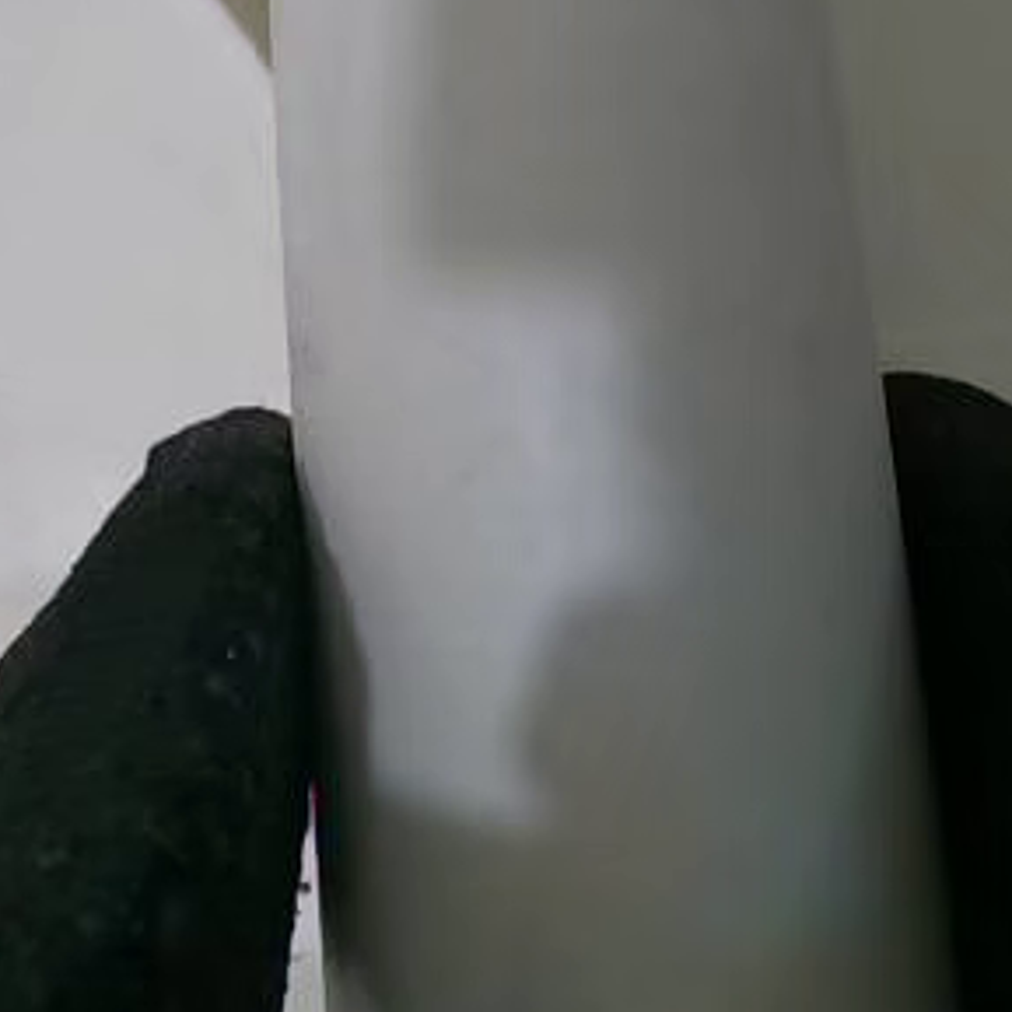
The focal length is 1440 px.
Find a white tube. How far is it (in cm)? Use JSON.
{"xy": [632, 901], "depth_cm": 7.3}
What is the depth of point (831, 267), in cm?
8.3
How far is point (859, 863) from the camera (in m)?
0.075
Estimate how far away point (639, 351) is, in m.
0.077
